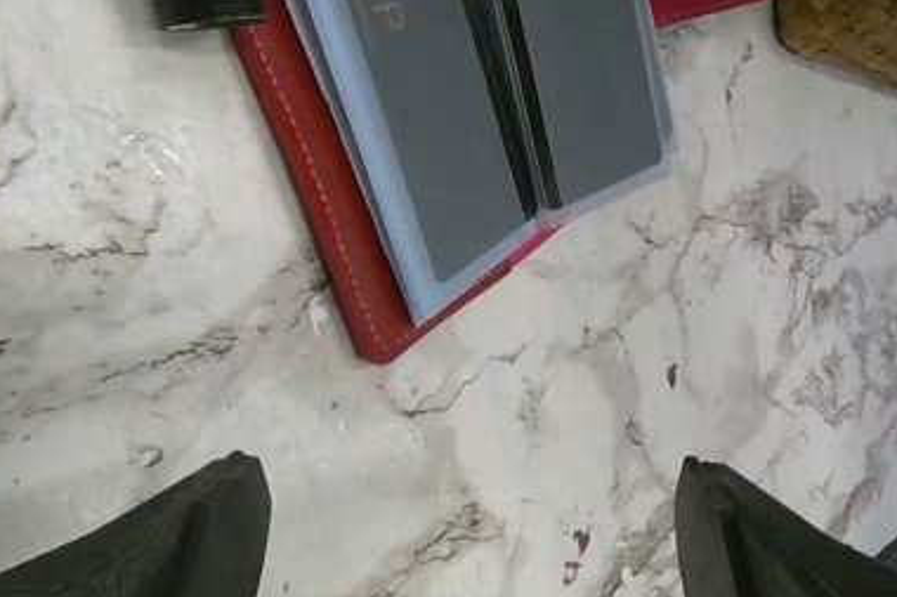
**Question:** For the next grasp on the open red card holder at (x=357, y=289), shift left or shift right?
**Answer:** left

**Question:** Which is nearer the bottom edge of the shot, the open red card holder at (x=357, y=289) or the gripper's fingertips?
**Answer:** the gripper's fingertips

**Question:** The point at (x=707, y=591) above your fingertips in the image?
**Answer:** no

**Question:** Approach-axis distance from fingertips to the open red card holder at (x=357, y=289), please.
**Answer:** approximately 71mm

